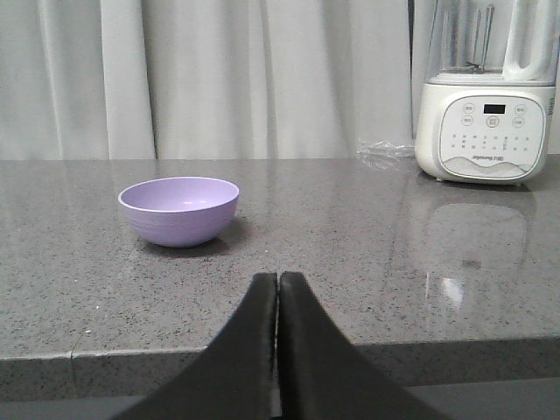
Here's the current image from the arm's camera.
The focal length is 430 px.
the small lavender plastic bowl side relative to gripper (left/right):
Left.
